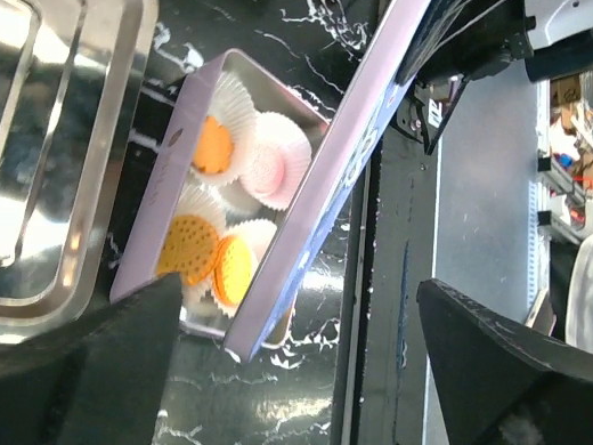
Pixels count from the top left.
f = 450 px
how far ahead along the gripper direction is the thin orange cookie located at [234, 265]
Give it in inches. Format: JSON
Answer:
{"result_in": 4.3}
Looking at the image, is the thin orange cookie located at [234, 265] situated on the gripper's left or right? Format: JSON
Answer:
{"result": "left"}
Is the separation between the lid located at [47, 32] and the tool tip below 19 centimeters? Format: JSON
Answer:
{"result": false}
